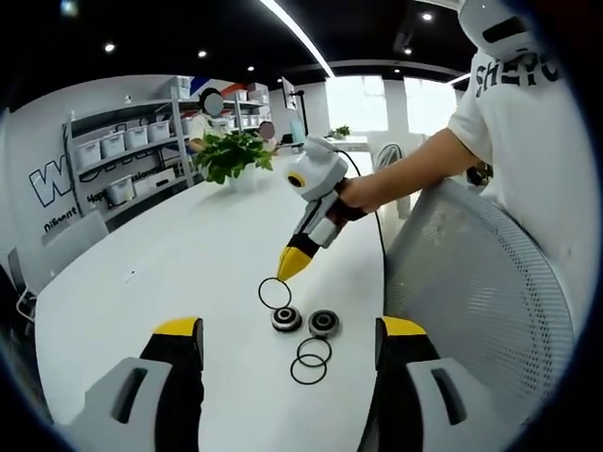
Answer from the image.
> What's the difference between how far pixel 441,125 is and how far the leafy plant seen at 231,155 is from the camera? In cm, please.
319.2 centimeters
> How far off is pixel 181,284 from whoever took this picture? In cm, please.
35.5 centimeters
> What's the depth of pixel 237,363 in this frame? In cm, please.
20.9 centimeters
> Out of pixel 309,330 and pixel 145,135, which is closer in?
pixel 309,330
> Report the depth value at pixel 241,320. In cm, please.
27.6 centimeters
